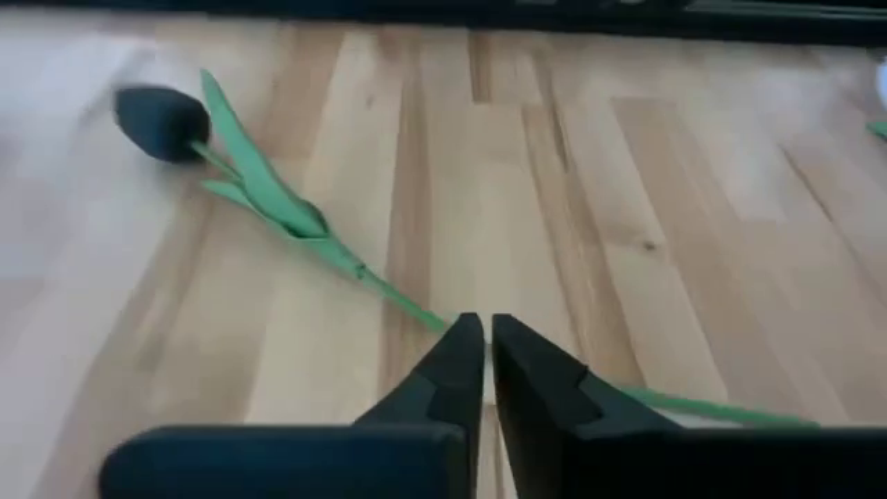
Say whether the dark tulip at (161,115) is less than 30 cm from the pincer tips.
Yes.
